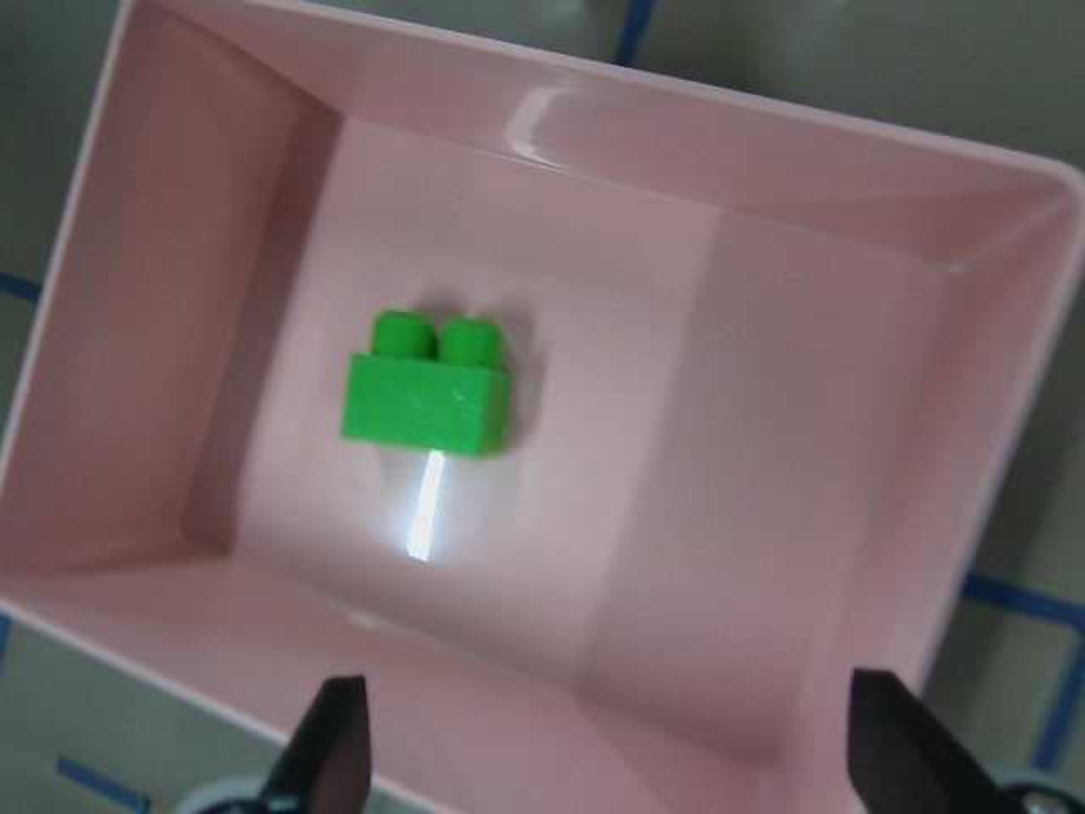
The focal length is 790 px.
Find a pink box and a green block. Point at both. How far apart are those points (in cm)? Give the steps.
Pink box: pixel (782, 314), depth ≈ 32.3 cm
Green block: pixel (428, 394), depth ≈ 32.4 cm
Difference across the image ≈ 14.9 cm
Depth difference = 32.4 − 32.3 = 0.1 cm
Distance = √(difference across the image² + depth difference²) = √(14.9² + 0.1²) = 14.9 cm
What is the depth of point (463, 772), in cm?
27.6
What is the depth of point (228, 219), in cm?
35.8
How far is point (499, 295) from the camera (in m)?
0.353
